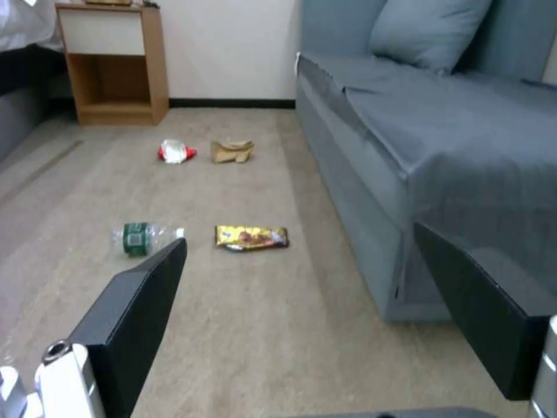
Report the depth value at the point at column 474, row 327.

Around 0.095 m

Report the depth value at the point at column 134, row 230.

Around 0.715 m

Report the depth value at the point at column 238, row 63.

Around 1.791 m

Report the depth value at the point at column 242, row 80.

Around 1.833 m

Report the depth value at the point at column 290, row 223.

Around 0.879 m

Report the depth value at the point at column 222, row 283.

Around 0.677 m

